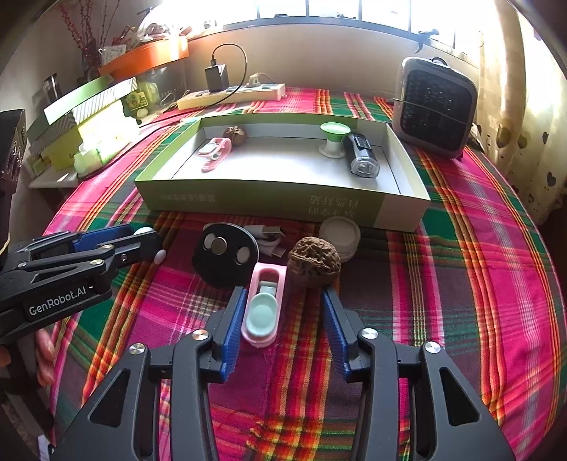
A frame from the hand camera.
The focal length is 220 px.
> After the wrist spins the camera half a turn around its viewing axis, where would the walnut located at column 314, row 261 be relative to the black disc located at column 225, row 256: right or left?
left
> To reach the walnut located at column 314, row 261 starting at the black disc located at column 225, row 256, which would be the wrong way to move in the image, left or right?
left
